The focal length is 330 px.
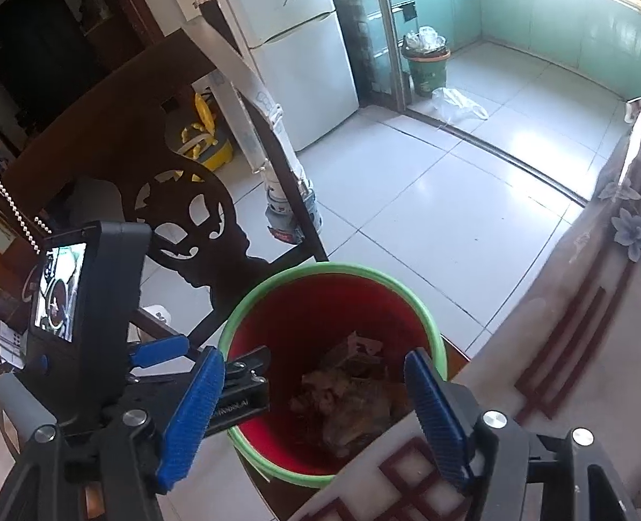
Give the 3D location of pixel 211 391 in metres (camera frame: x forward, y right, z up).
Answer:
(0.104, -0.038, -0.045)

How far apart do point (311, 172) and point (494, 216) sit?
83.8 centimetres

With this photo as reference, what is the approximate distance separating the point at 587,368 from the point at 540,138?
1595 mm

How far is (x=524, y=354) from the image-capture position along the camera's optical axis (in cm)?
20.6

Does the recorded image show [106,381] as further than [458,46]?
No

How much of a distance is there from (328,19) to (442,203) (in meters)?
0.99

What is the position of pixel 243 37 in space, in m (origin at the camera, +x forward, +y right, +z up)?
(1.107, -0.307, 0.916)

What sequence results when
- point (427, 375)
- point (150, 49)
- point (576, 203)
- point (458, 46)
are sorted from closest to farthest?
point (427, 375), point (150, 49), point (576, 203), point (458, 46)

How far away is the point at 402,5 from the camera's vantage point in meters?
1.44

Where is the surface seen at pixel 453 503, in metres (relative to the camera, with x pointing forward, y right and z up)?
(0.162, 0.090, -0.160)

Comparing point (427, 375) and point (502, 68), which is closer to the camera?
point (427, 375)

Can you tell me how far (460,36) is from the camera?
188.3 centimetres

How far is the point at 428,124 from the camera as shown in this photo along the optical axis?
1.52 metres

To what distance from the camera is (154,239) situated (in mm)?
465

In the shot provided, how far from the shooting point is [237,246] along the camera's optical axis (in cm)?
55.9

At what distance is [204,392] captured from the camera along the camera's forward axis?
0.10m

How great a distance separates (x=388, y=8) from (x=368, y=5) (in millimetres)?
159

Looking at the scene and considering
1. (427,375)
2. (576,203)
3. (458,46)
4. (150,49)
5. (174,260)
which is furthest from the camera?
(458,46)

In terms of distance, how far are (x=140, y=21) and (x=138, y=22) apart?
0.03 metres

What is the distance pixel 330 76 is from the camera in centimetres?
145.3

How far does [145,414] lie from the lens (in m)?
0.07

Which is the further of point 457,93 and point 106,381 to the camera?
point 457,93

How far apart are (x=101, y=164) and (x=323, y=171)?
1.21 metres
